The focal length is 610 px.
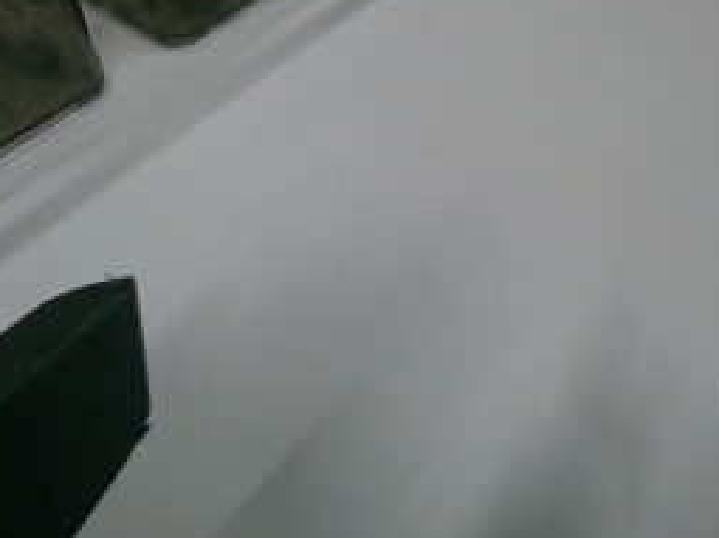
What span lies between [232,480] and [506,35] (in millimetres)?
170

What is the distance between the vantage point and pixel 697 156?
6.91 inches

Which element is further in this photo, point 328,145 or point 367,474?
point 328,145

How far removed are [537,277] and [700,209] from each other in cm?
5.4

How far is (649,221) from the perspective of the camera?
0.161m

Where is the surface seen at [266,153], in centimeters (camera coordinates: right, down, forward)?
(-2.6, -3.3, 17.6)

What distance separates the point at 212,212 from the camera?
16.3 cm

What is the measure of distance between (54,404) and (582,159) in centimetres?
15.1

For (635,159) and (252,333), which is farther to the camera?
(635,159)

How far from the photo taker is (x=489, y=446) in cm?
12.6

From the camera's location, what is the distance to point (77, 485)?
0.074 meters

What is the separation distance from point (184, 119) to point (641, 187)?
0.134 m

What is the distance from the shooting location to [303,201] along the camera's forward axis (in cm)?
16.6

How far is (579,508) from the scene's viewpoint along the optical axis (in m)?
0.118

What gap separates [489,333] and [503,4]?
0.141 metres

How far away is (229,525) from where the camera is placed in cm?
11.7

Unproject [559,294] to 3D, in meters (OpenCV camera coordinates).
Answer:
(0.049, 0.006, 0.147)

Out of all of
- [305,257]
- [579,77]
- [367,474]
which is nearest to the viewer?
[367,474]

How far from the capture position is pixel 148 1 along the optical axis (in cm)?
19.4

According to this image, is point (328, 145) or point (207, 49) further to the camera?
point (207, 49)

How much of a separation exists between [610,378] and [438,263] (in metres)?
0.048

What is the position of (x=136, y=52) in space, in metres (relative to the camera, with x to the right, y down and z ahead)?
(-0.073, -0.072, 0.204)

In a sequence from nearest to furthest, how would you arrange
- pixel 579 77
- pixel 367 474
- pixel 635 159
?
1. pixel 367 474
2. pixel 635 159
3. pixel 579 77
